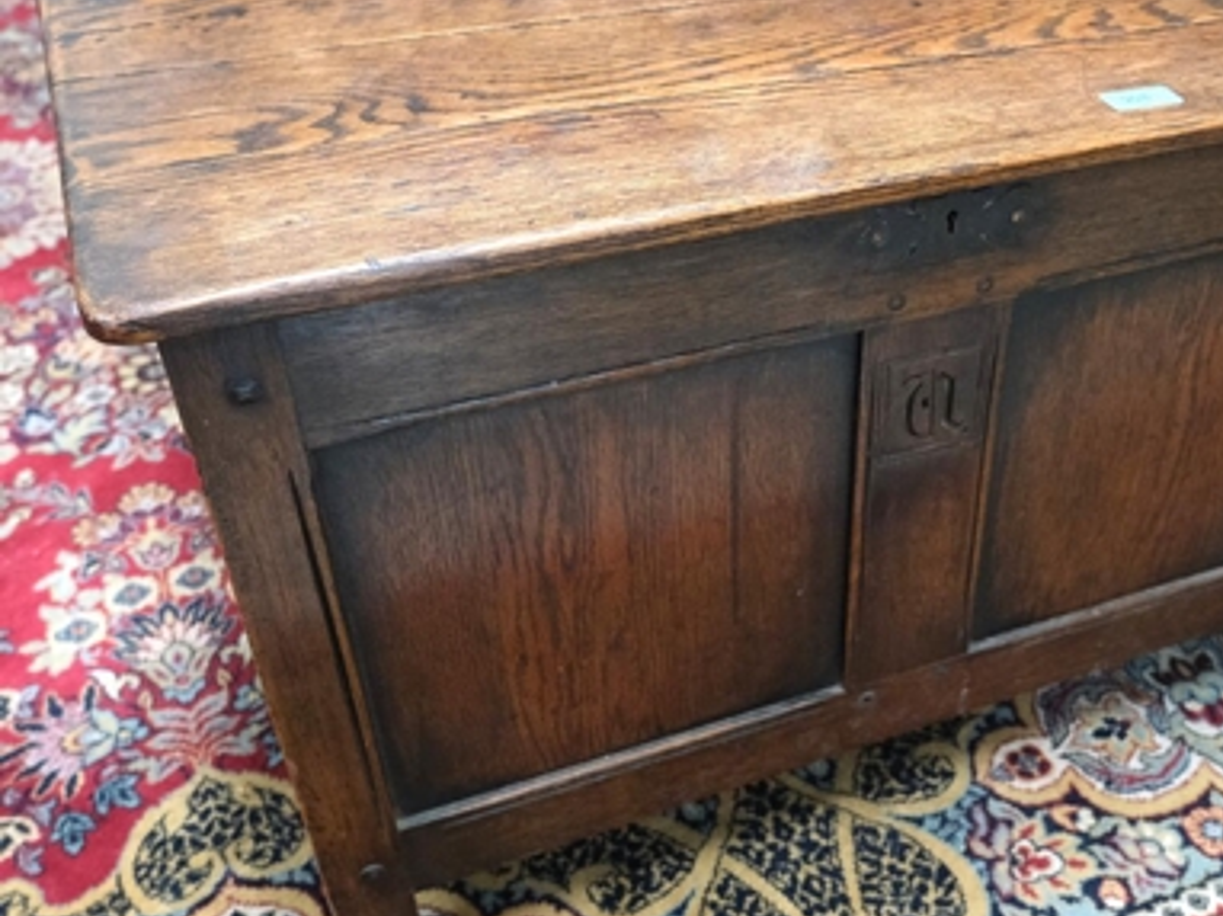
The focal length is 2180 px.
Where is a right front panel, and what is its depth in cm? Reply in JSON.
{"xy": [1170, 421], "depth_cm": 125.7}
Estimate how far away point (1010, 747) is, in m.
1.410
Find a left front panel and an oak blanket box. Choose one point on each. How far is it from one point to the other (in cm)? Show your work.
Left front panel: at (597, 565), depth ≈ 114.7 cm
Oak blanket box: at (757, 321), depth ≈ 109.1 cm
Offset in the image plane ≈ 15.2 cm
Depth offset = 114.7 − 109.1 = 5.6 cm
Straight-line distance = √(offset in the image plane² + depth offset²) = √(15.2² + 5.6²) = 16.2 cm
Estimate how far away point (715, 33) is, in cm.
117.6
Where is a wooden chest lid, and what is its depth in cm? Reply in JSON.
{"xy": [689, 78], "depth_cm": 113.2}
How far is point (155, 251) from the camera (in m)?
0.992
